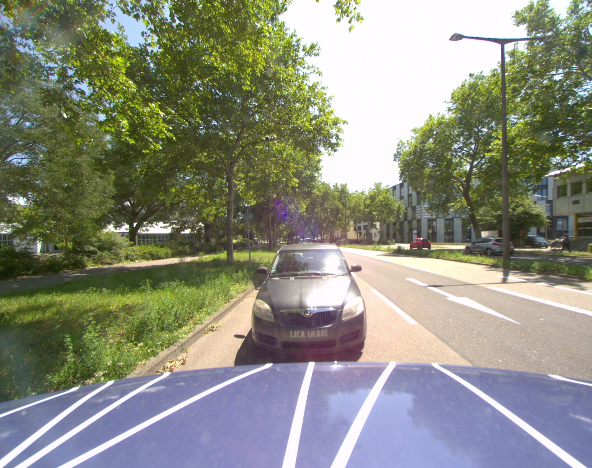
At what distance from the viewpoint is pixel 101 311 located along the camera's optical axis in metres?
5.56

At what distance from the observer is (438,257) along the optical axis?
1627 cm

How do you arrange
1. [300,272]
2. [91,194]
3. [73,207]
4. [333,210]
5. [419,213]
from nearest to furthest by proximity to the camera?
1. [300,272]
2. [73,207]
3. [91,194]
4. [333,210]
5. [419,213]

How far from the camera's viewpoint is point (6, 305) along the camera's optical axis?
6.11 meters

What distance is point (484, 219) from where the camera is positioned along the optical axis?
35115 millimetres

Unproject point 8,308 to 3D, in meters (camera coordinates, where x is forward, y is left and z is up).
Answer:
(5.92, 6.53, -1.71)

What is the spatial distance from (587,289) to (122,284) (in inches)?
586

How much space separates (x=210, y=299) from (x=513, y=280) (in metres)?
10.4

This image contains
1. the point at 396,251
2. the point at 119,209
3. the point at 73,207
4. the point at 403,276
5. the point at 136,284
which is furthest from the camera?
the point at 119,209

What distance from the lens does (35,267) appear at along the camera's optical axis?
37.4ft

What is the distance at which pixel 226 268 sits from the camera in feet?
42.7

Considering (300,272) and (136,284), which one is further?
(136,284)

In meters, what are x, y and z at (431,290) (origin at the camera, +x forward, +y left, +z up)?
(7.33, -4.38, -1.82)

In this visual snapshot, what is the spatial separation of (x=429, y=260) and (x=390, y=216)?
42306 millimetres

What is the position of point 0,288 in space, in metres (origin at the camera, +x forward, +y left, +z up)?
(9.27, 10.43, -1.94)

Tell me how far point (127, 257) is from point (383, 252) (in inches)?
907

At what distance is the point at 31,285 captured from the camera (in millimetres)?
9808

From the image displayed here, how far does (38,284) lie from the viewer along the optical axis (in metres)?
9.97

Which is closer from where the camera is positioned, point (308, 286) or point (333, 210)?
point (308, 286)

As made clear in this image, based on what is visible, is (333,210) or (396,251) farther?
(333,210)

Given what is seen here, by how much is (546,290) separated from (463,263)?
23.2 ft

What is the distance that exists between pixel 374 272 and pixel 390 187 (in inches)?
2834

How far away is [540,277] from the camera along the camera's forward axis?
8547mm
